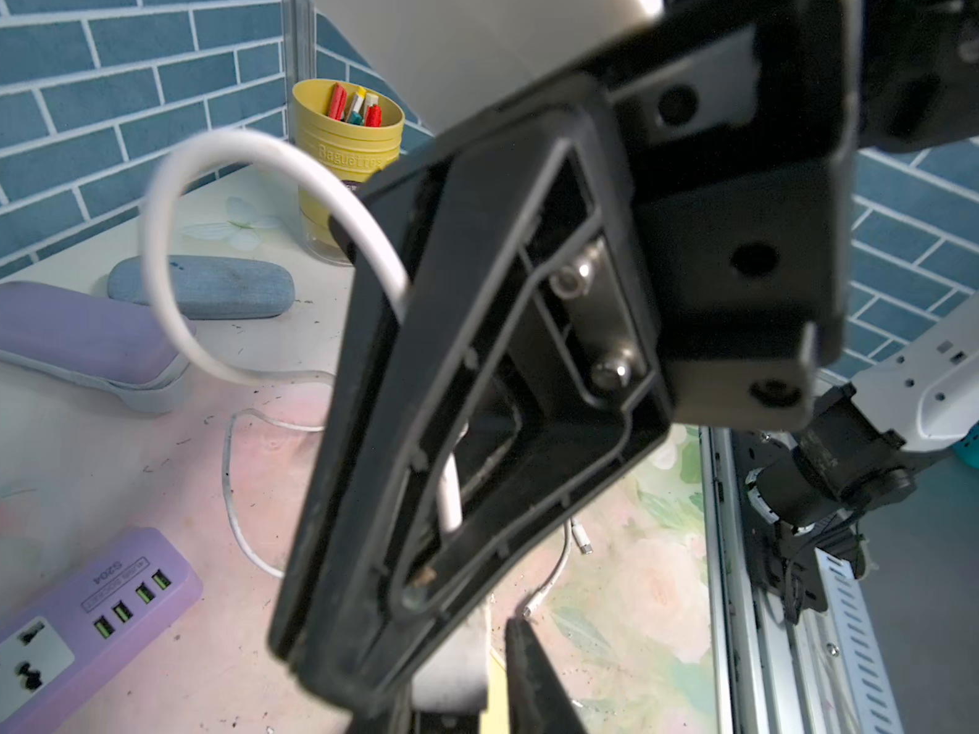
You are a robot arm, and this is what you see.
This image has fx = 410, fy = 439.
- teleop check: sideways distance from claw to the purple power strip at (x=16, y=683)? Tell me briefly.
- About 8.7 inches to the left.
- What's the forward offset of the purple power strip from the fingertips along the tool axis? Tell me briefly.
- About 2.3 inches, forward only.
- How far above or below the gripper's pointing line does the purple power strip sit in the in-hand camera? Tell me briefly.
- Should be 4.9 inches down.
